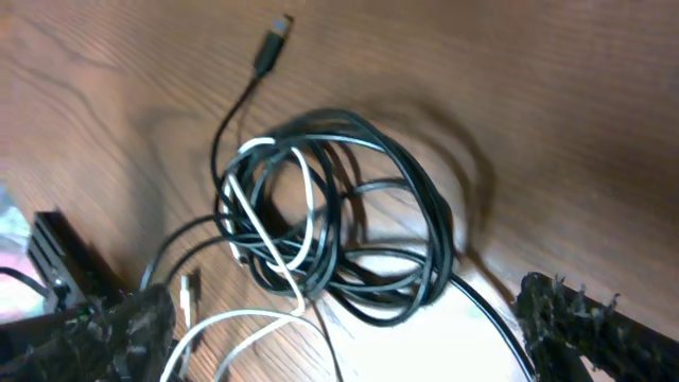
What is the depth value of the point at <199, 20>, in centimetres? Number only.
28.9
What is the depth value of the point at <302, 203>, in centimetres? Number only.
22.3
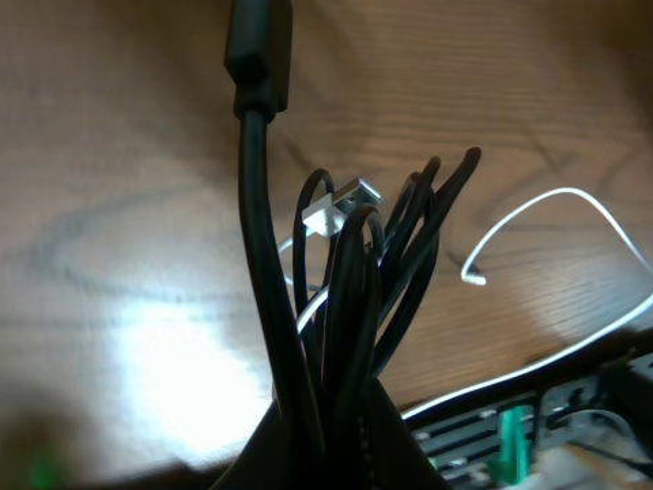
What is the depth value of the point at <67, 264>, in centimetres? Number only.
24.4
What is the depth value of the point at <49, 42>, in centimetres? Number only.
21.7
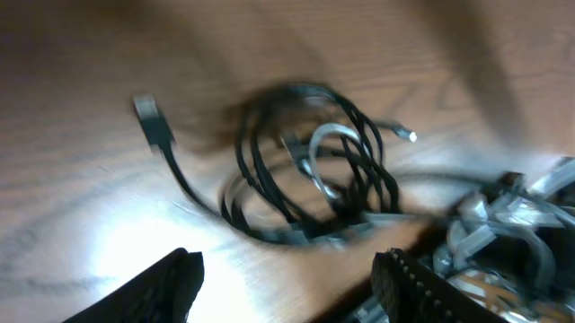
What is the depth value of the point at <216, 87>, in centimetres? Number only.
21.5
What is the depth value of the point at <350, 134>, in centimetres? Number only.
29.1
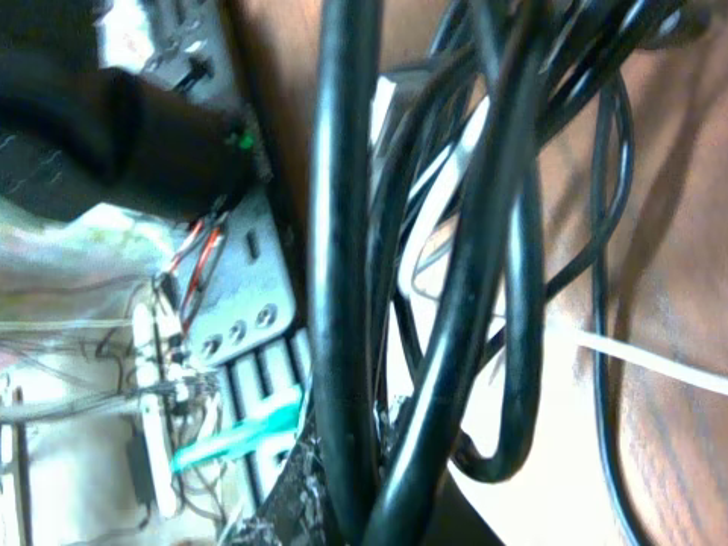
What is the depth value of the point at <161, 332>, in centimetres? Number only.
158.3
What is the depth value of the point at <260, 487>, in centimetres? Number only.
22.0
